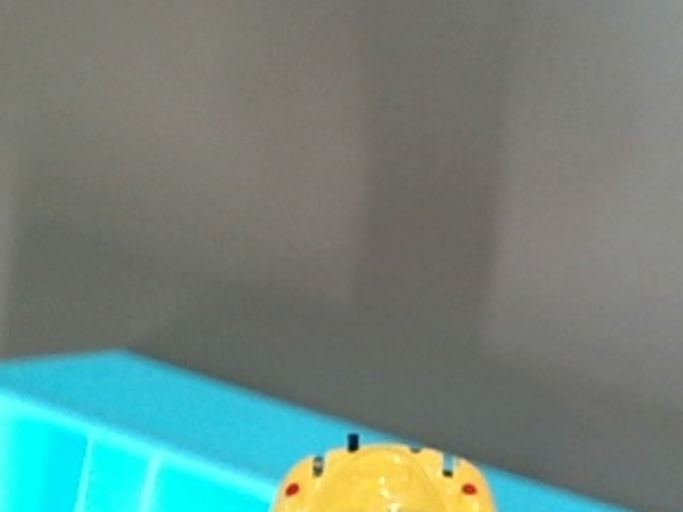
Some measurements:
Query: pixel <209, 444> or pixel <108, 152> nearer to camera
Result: pixel <209, 444>
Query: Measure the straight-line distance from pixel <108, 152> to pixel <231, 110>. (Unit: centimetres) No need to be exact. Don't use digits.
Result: six centimetres
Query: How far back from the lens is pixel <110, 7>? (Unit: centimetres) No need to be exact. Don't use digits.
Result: thirty-six centimetres
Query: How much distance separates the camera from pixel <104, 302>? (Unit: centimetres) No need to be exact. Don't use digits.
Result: thirty-seven centimetres
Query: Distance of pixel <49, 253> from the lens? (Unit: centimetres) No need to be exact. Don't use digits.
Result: thirty-seven centimetres
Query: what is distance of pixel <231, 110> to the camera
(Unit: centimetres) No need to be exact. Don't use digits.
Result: thirty-four centimetres
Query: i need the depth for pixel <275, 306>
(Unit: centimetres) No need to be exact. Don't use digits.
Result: thirty-four centimetres
